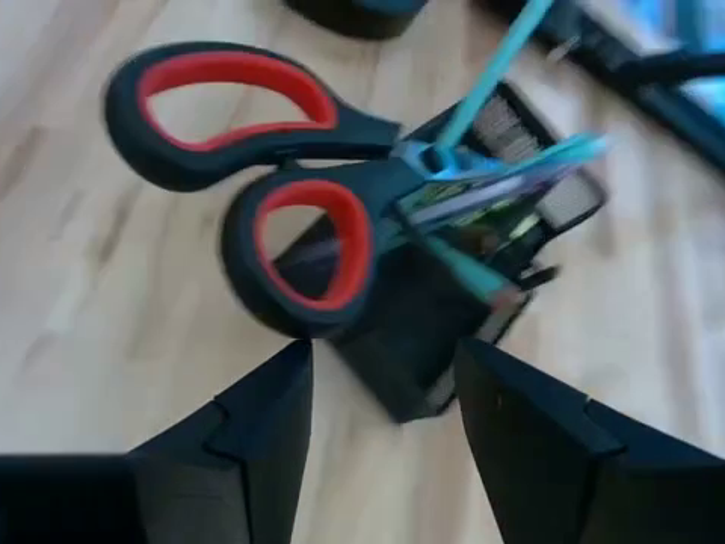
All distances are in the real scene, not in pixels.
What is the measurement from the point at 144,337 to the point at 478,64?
33.5 centimetres

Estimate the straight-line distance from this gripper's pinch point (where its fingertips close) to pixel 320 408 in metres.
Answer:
0.131

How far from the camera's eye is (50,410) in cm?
17.6

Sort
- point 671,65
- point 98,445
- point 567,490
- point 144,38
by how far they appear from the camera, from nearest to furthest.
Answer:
point 567,490
point 98,445
point 144,38
point 671,65

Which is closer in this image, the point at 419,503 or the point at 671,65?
the point at 419,503

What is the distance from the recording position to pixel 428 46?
376 millimetres

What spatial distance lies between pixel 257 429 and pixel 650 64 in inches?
21.98

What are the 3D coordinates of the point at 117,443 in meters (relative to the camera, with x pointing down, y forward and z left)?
(0.066, 0.184, 0.095)

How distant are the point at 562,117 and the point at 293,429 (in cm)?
43.2

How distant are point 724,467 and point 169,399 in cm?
19.5

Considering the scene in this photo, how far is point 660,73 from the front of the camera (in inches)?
19.02

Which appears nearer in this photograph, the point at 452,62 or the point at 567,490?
the point at 567,490

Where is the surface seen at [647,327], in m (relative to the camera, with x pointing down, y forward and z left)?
(0.043, 0.386, -0.221)

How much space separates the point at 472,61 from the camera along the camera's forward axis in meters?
0.398

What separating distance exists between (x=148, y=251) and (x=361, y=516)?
0.154 meters

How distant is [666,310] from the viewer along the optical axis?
408mm

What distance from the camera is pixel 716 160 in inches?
21.92

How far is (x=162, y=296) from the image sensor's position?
21.2cm

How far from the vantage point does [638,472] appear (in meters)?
0.053

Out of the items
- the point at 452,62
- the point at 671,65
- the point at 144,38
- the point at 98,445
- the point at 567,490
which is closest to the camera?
the point at 567,490

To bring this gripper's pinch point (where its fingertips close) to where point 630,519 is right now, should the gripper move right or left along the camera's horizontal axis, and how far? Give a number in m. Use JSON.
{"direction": "right", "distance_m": 0.023}

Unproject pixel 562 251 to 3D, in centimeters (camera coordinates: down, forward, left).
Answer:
(-1.5, 36.6, -14.7)

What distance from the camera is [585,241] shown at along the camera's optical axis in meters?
0.386

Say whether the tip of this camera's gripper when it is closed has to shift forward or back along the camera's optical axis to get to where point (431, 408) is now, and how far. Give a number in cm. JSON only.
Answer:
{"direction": "forward", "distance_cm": 11.9}

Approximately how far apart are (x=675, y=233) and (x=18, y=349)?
1.676 ft

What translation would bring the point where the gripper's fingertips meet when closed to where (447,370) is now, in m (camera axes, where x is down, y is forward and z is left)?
(0.028, 0.132, -0.036)

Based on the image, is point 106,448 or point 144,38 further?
point 144,38
